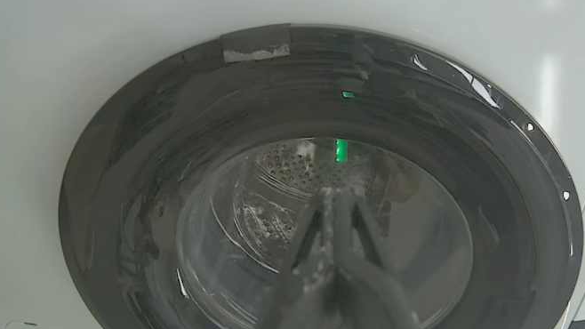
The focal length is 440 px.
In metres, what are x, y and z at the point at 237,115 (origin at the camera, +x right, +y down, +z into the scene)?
(-0.041, -0.038, 0.345)

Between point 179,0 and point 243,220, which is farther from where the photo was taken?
point 243,220

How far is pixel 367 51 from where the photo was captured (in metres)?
0.300

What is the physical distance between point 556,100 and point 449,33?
10.7 centimetres

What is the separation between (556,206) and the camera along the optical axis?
13.62 inches

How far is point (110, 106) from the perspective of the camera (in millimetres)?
361

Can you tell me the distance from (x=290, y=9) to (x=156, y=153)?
159 mm

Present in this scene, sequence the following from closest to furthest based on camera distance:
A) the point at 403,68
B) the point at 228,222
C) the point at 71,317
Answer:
the point at 403,68 → the point at 228,222 → the point at 71,317

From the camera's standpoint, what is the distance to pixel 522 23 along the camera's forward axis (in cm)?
29.2

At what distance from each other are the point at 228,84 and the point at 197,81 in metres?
0.022

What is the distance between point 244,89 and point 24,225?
331 millimetres

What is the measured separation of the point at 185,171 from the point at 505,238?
29.0cm

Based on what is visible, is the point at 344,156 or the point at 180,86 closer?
the point at 180,86

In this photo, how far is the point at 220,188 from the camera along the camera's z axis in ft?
1.429

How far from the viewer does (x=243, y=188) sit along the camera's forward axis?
17.95 inches

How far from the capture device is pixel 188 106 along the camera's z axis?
34.1 centimetres

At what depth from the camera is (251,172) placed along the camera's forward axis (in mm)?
442

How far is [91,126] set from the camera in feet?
1.220

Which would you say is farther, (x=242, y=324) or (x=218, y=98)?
(x=242, y=324)

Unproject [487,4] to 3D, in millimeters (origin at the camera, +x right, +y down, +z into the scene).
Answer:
(135, -112, 291)

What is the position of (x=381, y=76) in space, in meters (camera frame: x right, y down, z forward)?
(0.064, -0.063, 0.307)

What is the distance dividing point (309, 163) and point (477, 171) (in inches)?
6.30

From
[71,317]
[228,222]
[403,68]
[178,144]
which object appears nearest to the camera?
[403,68]
